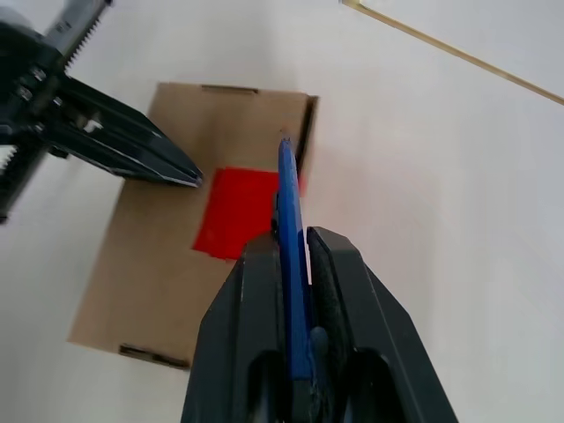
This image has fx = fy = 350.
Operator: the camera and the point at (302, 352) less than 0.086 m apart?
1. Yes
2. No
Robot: 1.
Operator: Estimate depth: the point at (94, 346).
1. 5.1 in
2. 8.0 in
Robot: 1.
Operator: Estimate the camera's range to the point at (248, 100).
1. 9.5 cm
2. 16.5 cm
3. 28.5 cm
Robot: 2.
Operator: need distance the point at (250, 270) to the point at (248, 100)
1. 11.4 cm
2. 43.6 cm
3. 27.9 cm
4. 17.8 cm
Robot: 1.
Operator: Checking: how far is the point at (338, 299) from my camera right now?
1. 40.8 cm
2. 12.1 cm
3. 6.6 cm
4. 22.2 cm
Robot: 3.
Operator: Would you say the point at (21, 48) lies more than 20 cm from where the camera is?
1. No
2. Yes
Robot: 1.
